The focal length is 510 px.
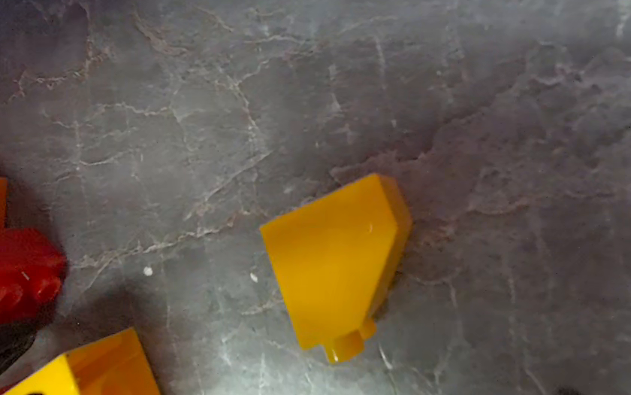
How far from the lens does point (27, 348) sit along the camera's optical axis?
0.185m

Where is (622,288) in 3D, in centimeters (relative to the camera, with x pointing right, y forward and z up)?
(7.5, 13.1, -2.0)

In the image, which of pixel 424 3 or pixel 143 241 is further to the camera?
pixel 143 241

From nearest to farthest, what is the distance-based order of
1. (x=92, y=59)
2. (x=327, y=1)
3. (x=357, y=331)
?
(x=357, y=331), (x=327, y=1), (x=92, y=59)

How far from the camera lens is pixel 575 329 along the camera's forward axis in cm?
13.4

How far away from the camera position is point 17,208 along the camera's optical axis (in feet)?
0.616

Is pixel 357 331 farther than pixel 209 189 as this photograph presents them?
No

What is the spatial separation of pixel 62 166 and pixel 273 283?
0.090 meters

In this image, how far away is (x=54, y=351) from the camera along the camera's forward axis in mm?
182

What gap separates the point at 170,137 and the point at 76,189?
0.042m

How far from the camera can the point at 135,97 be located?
173mm

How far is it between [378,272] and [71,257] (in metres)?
0.120

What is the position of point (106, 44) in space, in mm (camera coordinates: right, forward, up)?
(-77, 177, 52)

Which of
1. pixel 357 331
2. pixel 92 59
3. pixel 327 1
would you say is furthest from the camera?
pixel 92 59

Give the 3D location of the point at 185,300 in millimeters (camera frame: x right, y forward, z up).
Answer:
(-43, 167, -30)

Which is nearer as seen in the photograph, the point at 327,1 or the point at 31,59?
the point at 327,1

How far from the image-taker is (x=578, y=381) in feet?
0.441

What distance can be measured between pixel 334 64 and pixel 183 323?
0.091 metres

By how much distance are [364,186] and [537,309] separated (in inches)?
2.25

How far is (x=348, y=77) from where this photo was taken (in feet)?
0.494

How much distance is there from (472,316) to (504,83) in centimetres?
5.9

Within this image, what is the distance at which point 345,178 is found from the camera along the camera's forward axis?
151 mm

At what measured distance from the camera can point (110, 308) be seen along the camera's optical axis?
0.575ft
